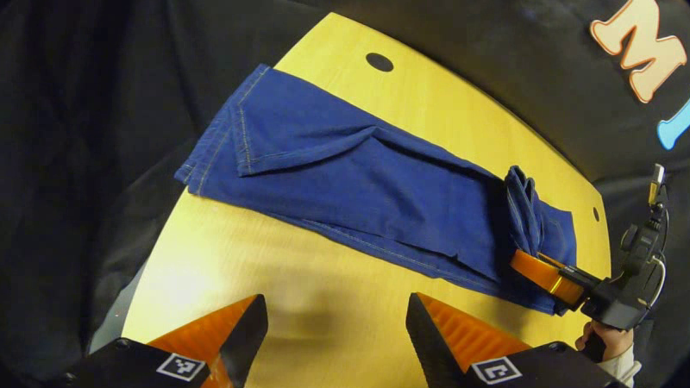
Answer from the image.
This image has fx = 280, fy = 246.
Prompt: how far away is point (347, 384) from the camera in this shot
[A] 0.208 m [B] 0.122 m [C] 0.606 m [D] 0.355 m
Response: [B] 0.122 m

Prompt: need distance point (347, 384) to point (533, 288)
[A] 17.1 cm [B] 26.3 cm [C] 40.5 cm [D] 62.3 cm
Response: [A] 17.1 cm

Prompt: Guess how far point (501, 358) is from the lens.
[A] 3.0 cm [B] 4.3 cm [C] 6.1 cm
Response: [C] 6.1 cm

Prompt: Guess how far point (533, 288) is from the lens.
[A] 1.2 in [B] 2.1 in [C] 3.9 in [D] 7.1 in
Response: [D] 7.1 in

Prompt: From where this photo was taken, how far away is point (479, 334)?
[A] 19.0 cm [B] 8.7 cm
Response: [B] 8.7 cm

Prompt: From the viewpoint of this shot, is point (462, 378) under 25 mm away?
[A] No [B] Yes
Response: [A] No

